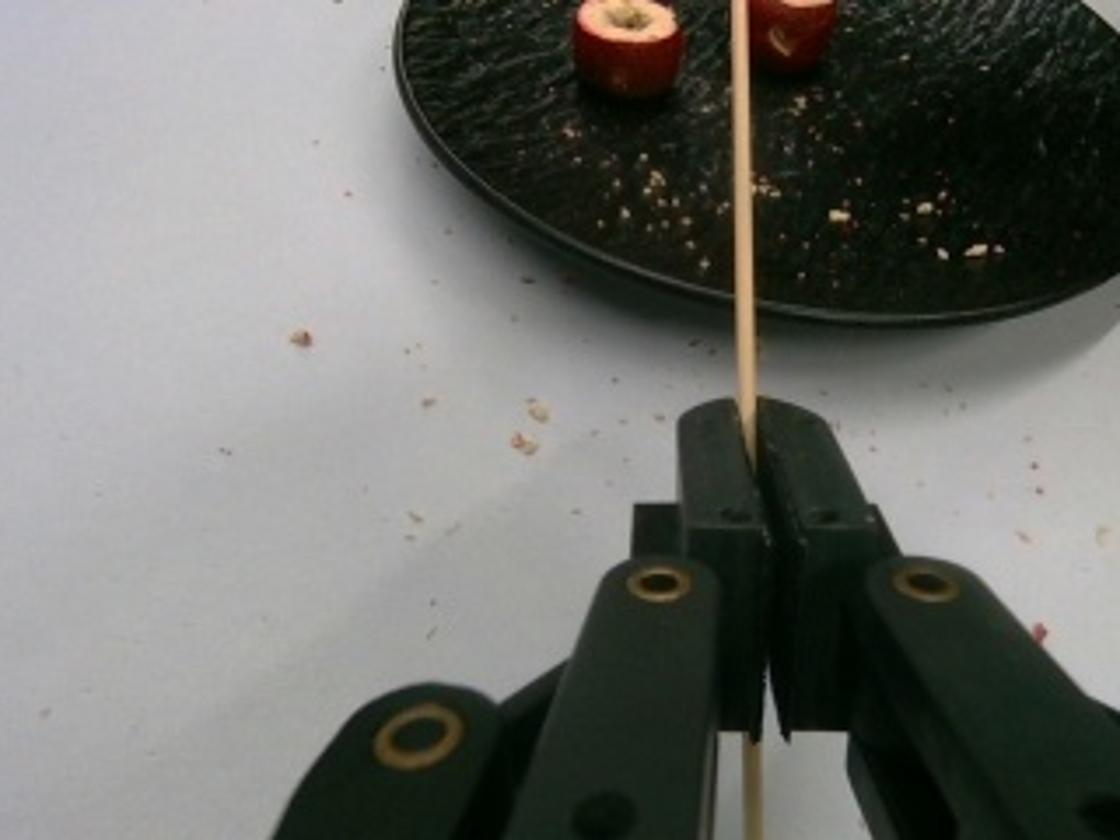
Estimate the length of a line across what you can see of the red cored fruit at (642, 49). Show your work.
Actual span: about 2.8 cm
Edge pixels: (575, 49), (684, 49)
Apparent span = 684 - 575 = 109 px
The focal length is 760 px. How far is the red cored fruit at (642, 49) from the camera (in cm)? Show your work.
Distance = focal length * actual span / apparent span = 760 * 2.8 / 109 = 19.5 cm
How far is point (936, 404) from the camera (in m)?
0.17
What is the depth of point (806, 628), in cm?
7.5
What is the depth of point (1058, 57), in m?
0.23
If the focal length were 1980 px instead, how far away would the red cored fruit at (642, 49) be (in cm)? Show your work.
Distance = focal length * actual span / apparent span = 1980 * 2.8 / 109 = 50.9 cm
